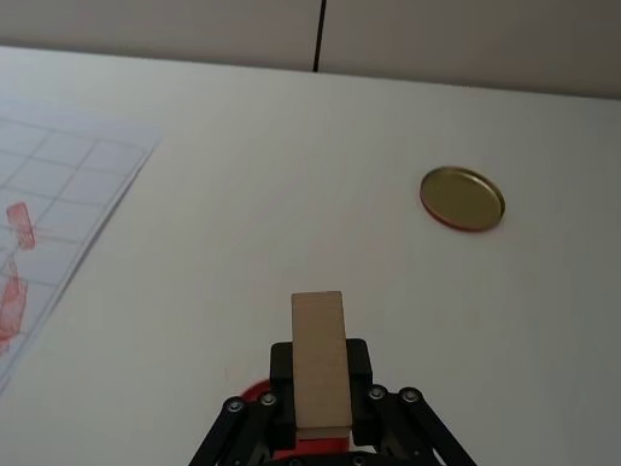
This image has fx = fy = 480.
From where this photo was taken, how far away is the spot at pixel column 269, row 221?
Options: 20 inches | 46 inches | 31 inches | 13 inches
13 inches
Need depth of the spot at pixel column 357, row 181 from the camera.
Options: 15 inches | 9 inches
15 inches
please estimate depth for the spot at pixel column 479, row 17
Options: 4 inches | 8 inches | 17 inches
17 inches
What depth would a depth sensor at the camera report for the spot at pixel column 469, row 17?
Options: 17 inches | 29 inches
17 inches
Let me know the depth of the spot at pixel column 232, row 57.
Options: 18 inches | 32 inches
18 inches
